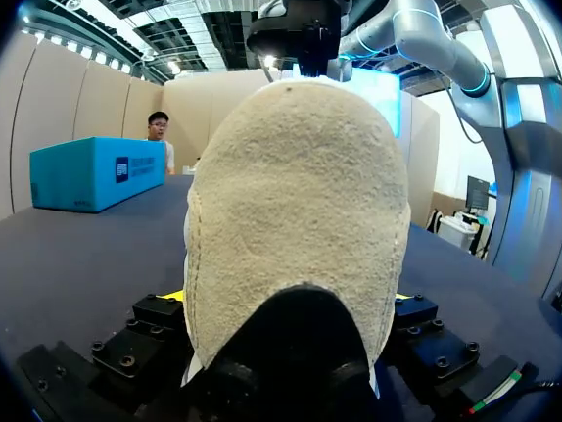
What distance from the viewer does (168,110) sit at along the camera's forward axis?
7.142ft

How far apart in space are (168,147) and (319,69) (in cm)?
198.3

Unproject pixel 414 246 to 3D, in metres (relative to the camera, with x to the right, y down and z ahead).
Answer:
(0.202, 0.055, 0.264)

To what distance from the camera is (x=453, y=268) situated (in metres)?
0.191

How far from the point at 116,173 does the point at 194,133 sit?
84.73 inches

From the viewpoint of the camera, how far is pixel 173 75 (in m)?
4.390

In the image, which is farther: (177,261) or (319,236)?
(177,261)

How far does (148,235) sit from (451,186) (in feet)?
10.988

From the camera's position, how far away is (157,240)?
223mm

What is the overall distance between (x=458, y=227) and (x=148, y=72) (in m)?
7.114

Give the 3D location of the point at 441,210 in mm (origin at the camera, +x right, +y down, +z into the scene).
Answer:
(2206, -4, 2238)

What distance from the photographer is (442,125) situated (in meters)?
2.356

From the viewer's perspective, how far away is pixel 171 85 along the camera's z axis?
6.927ft

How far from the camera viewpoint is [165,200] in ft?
1.350

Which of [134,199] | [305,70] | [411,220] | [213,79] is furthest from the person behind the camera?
[411,220]

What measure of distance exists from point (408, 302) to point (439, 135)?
11.021ft

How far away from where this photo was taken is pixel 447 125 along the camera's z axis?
2.253 meters

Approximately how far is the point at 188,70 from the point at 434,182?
6.332m

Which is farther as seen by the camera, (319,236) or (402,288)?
(402,288)

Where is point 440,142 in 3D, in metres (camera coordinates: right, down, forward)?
(2.477, -1.064, 2.397)

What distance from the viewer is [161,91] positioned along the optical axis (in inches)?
84.81

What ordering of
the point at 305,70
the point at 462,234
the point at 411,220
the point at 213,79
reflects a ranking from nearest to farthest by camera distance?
the point at 305,70, the point at 462,234, the point at 213,79, the point at 411,220

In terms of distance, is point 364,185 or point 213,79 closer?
point 364,185
